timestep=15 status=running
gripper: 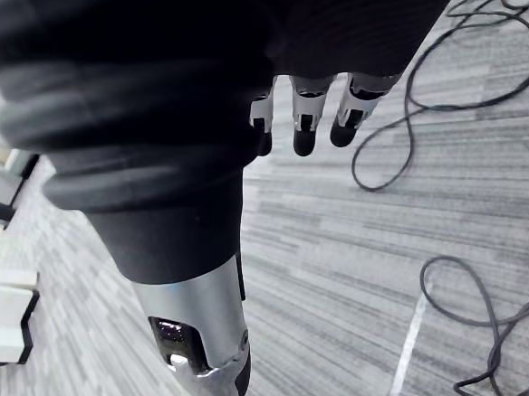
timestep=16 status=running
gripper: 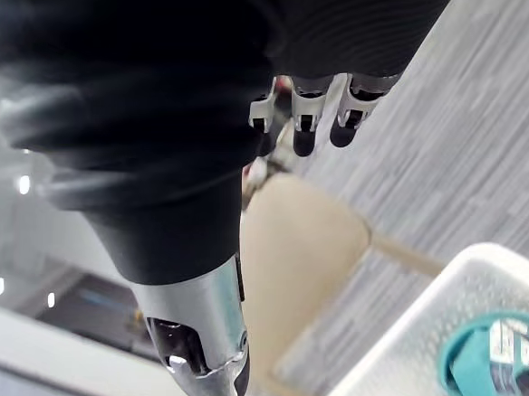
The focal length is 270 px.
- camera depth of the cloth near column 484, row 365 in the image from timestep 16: 0.225 meters
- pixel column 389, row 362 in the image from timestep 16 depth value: 0.316 meters
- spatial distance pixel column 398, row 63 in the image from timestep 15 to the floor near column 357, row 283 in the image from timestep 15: 0.515 meters
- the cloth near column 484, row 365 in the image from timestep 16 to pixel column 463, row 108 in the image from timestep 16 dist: 0.981 meters
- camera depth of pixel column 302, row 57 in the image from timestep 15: 0.084 meters
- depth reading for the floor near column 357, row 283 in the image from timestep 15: 0.541 meters
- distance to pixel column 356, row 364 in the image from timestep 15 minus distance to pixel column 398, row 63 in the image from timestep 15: 0.392 meters
